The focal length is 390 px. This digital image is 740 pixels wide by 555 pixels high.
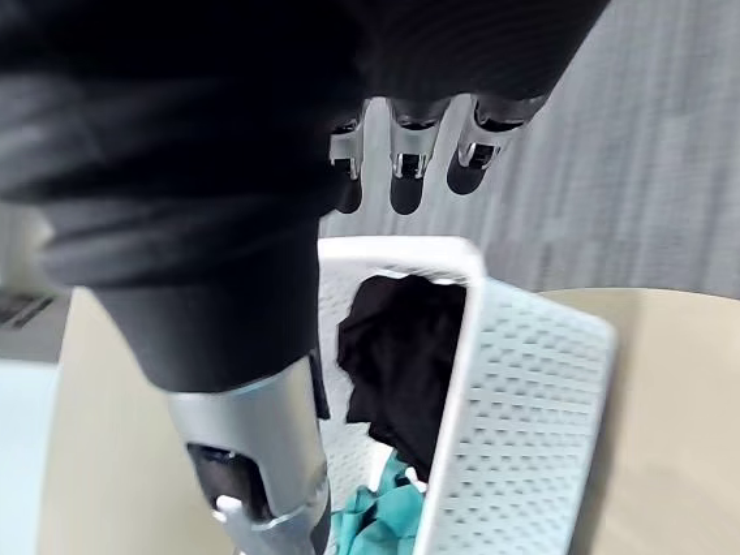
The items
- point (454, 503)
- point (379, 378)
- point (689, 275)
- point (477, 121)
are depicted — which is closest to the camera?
point (477, 121)

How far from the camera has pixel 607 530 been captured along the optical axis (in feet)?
0.775

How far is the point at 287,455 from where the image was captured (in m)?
0.064

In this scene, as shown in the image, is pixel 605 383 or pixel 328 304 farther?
pixel 328 304

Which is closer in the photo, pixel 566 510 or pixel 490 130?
pixel 490 130

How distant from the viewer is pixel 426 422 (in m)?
0.267

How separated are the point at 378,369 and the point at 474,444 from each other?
13.8 cm

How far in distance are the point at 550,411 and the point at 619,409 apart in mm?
56

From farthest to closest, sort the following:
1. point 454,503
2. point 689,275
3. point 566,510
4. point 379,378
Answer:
point 689,275
point 379,378
point 566,510
point 454,503

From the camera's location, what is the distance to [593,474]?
0.248 metres

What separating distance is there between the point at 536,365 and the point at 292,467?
6.95 inches

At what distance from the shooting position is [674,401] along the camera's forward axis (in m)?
0.221

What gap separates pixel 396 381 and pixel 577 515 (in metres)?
0.143

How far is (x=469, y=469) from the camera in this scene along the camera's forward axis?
0.188 meters

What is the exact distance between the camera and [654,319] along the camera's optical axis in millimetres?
236

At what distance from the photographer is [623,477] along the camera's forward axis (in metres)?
0.234

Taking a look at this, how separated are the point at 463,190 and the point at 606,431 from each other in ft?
0.590

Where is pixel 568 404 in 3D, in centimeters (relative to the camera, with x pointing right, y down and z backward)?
(11.5, 7.3, -22.9)

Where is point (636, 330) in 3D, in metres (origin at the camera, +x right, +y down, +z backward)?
(0.160, 0.032, -0.243)

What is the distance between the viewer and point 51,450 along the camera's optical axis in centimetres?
36.9

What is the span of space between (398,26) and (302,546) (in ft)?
0.303

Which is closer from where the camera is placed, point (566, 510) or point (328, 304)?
point (566, 510)

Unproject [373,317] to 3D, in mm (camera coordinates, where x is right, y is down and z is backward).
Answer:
(3, 32, -323)
